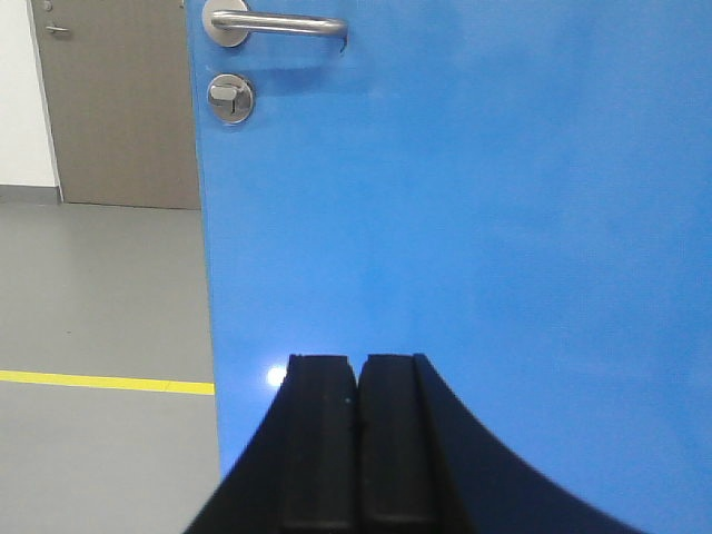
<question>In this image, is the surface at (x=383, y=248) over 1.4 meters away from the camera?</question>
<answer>No</answer>
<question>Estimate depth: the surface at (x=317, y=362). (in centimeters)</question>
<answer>11.6 centimeters</answer>
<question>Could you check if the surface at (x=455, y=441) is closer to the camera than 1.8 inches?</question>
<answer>No</answer>
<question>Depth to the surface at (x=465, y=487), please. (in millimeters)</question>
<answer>72 millimeters</answer>
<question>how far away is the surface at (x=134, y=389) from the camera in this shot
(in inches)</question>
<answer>65.6 inches</answer>
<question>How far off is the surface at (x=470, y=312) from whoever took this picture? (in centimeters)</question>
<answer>67.1 centimeters</answer>
